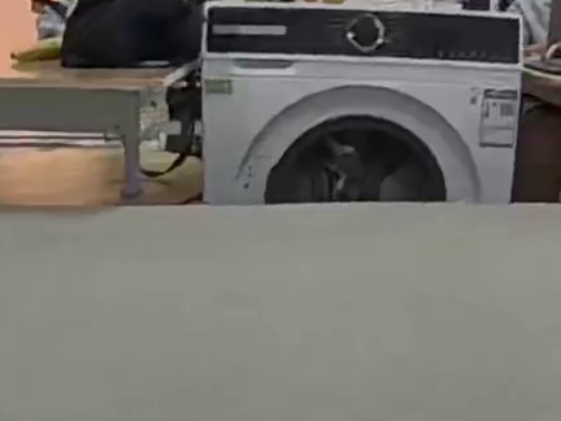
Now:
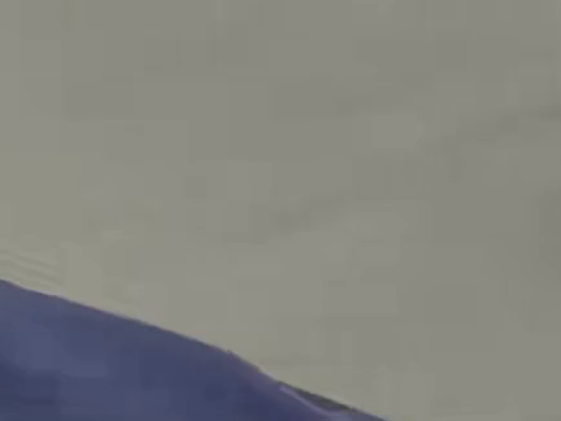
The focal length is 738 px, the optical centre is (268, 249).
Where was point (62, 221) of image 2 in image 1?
out of view
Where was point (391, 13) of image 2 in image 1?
out of view
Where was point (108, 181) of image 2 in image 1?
out of view
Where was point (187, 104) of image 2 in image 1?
out of view
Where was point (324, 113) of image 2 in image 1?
out of view
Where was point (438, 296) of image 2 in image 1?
out of view
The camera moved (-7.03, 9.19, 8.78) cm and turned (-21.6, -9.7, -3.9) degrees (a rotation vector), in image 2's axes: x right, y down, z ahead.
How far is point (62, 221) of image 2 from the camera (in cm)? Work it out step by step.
Match in image 1: out of view, so can't triangulate
Depth ≈ 22.6 cm
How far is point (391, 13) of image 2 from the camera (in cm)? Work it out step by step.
Match in image 1: out of view, so can't triangulate
Depth ≈ 34.7 cm
